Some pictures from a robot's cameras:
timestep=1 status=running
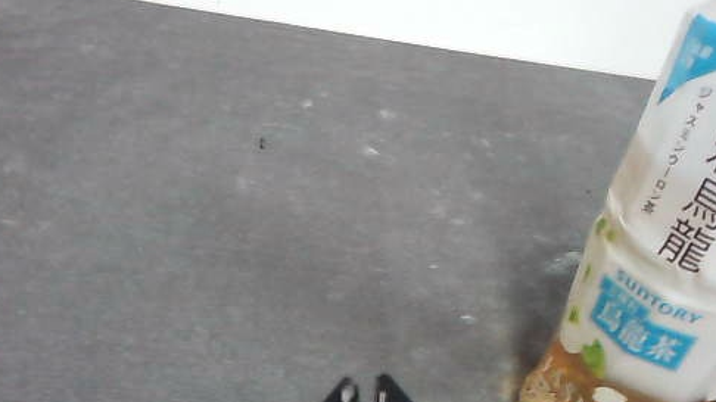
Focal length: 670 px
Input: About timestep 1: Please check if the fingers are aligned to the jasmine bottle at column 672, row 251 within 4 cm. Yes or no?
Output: no
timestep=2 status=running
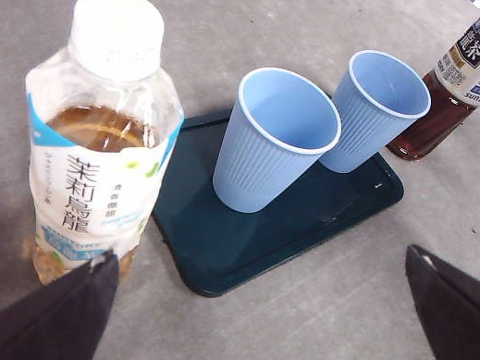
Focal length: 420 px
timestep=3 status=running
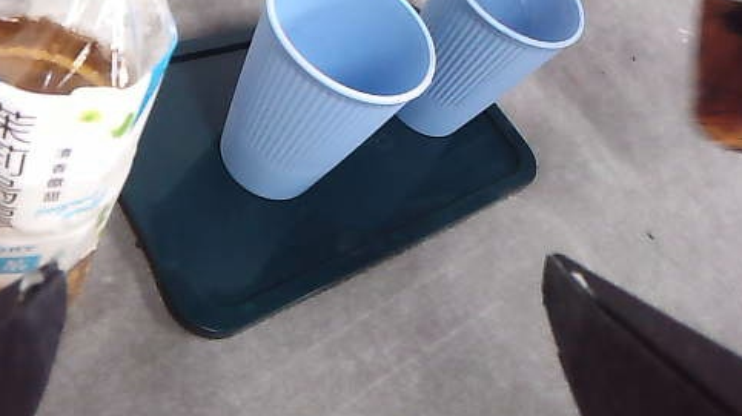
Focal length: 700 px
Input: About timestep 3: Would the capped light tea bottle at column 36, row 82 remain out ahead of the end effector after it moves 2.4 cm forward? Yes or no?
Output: yes
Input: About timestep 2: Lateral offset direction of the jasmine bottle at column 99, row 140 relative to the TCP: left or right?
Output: left
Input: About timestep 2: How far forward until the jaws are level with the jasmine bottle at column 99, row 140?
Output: 4.9 cm
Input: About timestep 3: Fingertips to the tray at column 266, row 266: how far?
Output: 22.9 cm
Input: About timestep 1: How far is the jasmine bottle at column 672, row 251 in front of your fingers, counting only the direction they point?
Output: 8.4 cm
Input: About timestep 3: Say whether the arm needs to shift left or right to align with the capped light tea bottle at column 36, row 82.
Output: left
